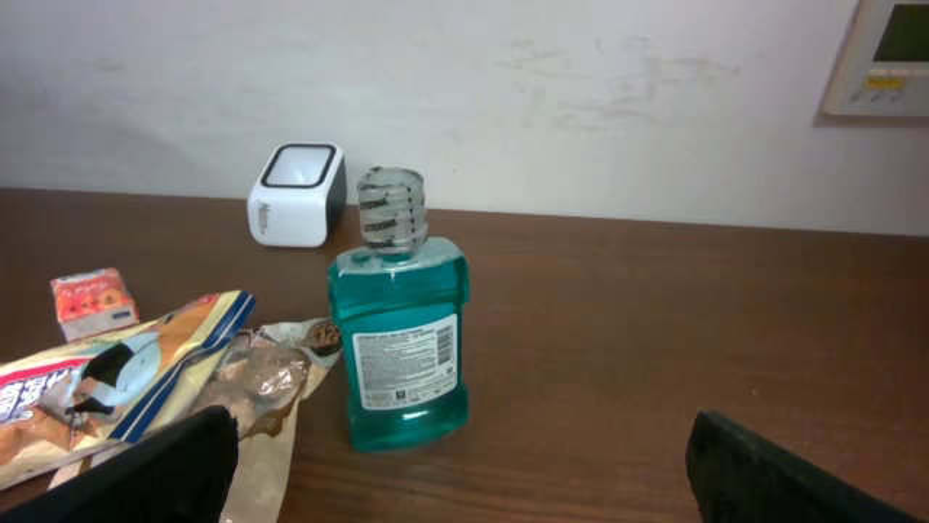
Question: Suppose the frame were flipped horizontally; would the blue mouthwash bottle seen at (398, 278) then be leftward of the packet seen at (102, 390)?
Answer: yes

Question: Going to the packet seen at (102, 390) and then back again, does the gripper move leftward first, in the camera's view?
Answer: yes

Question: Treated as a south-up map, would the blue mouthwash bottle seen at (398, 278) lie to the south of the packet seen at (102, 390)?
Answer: yes

